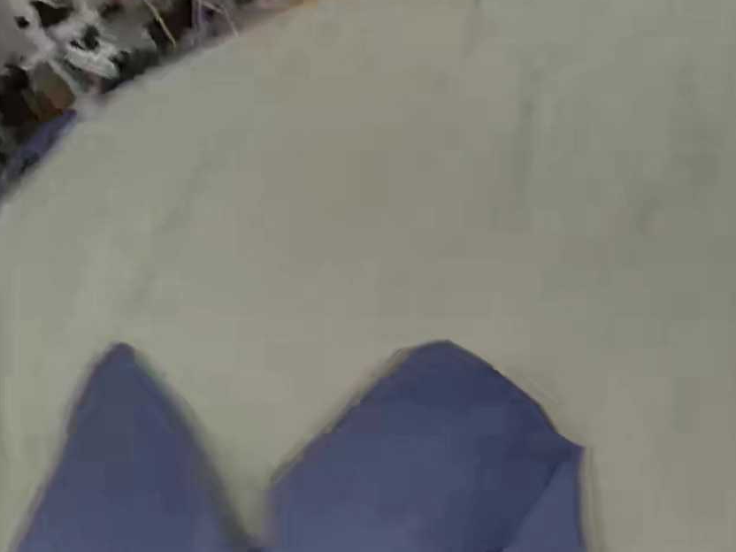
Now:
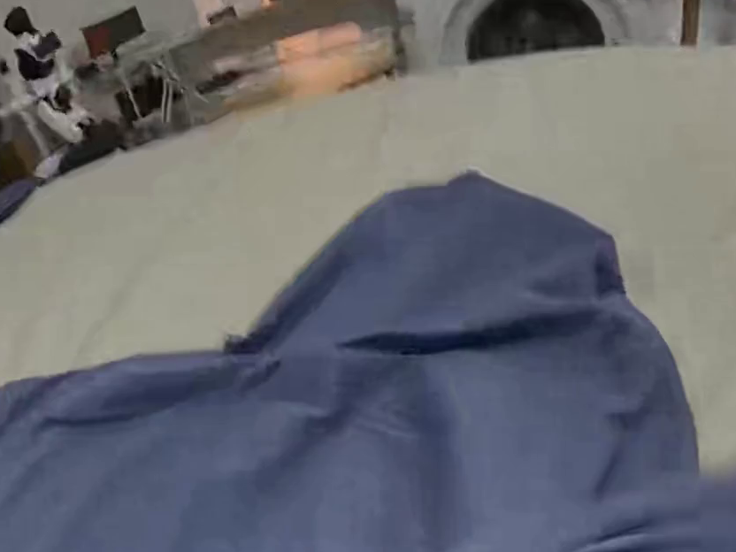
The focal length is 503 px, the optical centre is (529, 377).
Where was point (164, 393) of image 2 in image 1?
moved
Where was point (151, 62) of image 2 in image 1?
out of view
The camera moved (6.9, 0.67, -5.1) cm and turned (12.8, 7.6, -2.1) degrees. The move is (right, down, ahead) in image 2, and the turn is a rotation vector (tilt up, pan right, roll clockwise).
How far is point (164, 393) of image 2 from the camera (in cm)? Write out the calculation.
Match in image 1: it moved, so can't triangulate
Depth ~ 22.8 cm
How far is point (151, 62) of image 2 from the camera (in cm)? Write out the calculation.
Match in image 1: out of view, so can't triangulate
Depth ~ 101.4 cm
